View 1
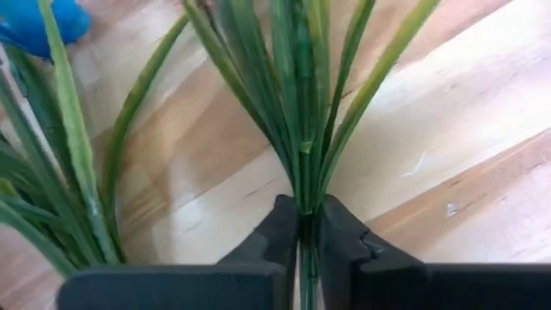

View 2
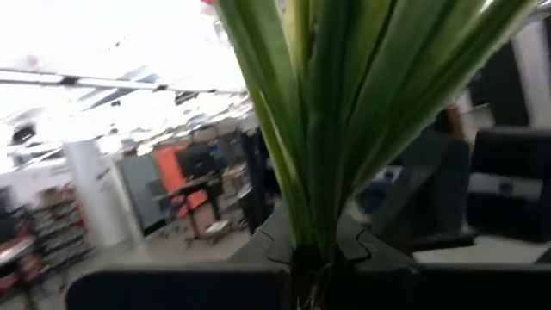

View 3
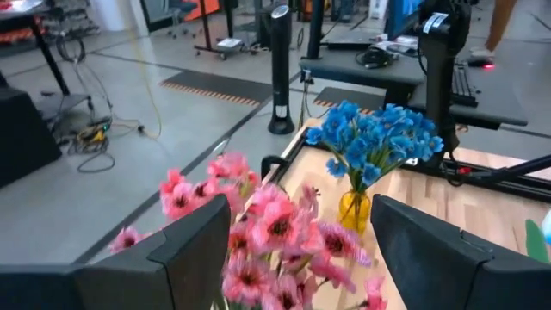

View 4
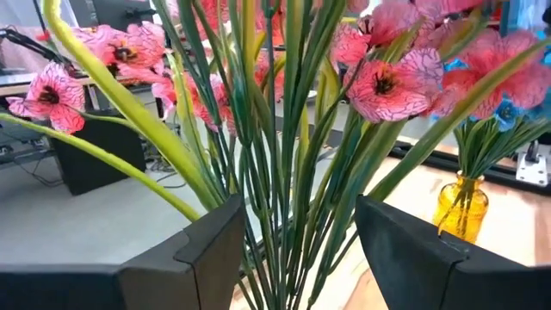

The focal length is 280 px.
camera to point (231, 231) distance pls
3.2 inches

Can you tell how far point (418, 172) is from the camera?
26.2 inches

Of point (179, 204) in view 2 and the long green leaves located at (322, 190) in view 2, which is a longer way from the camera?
Point (179, 204) in view 2

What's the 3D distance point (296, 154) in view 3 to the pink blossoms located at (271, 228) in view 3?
26.6 inches

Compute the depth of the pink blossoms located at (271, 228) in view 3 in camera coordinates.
6.3 inches

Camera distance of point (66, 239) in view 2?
169.4 inches

